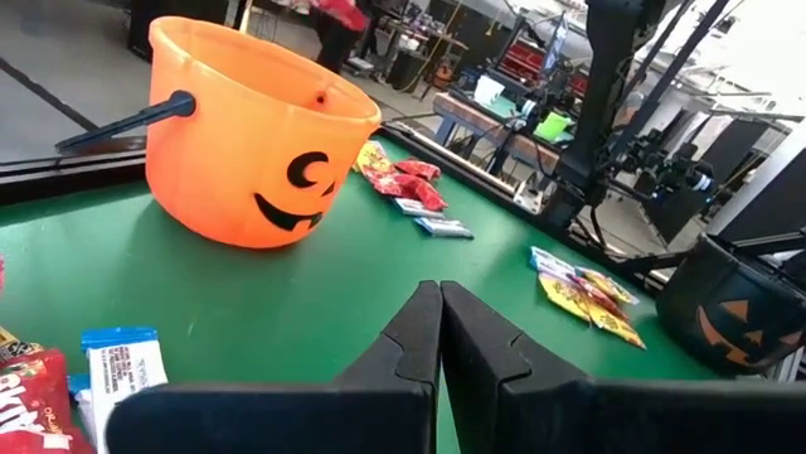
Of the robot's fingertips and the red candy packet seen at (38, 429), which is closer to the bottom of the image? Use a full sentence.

The red candy packet seen at (38, 429) is nearer the bottom of the image than the robot's fingertips.

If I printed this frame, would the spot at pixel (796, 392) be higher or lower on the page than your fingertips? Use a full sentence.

The spot at pixel (796, 392) is lower in the frame.

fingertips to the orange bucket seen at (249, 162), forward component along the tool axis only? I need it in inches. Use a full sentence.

Only counting the approach direction, the orange bucket seen at (249, 162) is forward of the fingertip plane by 6.8 in.

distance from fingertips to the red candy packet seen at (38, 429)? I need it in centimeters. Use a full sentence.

The straight-line distance between the gripper tips and the red candy packet seen at (38, 429) is 18.0 cm.

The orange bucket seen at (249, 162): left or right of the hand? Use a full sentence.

The orange bucket seen at (249, 162) lies to the gripper's left.

